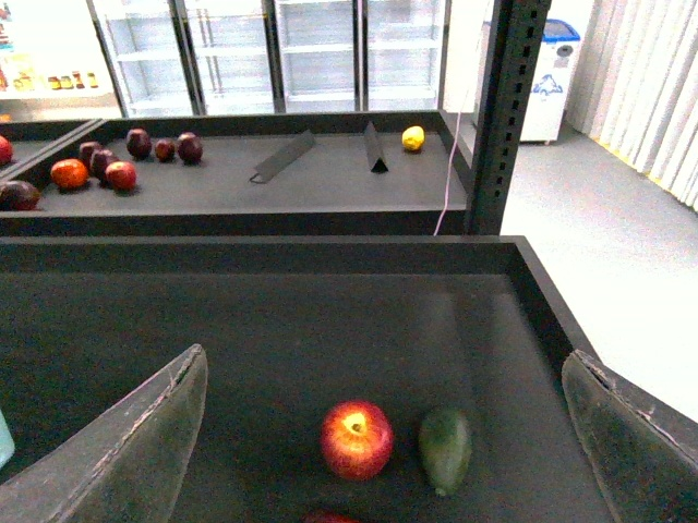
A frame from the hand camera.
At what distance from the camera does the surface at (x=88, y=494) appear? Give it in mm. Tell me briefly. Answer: The surface at (x=88, y=494) sits about 61 mm away.
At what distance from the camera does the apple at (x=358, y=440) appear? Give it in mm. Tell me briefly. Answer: The apple at (x=358, y=440) sits about 455 mm away.
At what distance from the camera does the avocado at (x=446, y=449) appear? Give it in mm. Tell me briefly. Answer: The avocado at (x=446, y=449) sits about 467 mm away.
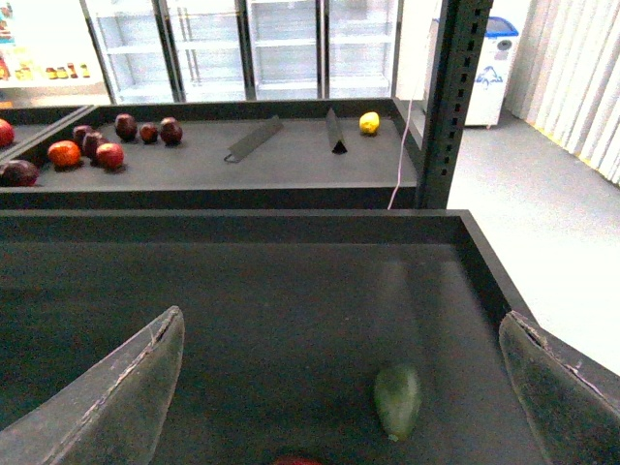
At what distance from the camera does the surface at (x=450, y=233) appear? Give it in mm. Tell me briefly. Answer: The surface at (x=450, y=233) sits about 787 mm away.
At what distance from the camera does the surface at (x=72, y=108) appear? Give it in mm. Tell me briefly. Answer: The surface at (x=72, y=108) sits about 1458 mm away.
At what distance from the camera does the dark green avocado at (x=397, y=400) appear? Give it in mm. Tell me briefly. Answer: The dark green avocado at (x=397, y=400) sits about 466 mm away.
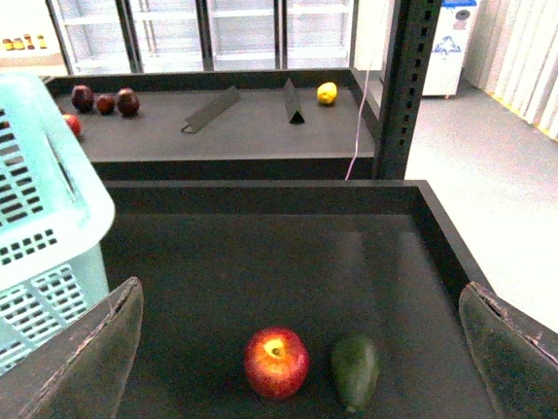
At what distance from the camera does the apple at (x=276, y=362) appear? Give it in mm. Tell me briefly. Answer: The apple at (x=276, y=362) sits about 456 mm away.
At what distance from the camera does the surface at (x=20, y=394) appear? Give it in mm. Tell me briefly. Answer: The surface at (x=20, y=394) sits about 61 mm away.
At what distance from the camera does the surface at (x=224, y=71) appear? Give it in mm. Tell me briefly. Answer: The surface at (x=224, y=71) sits about 1428 mm away.
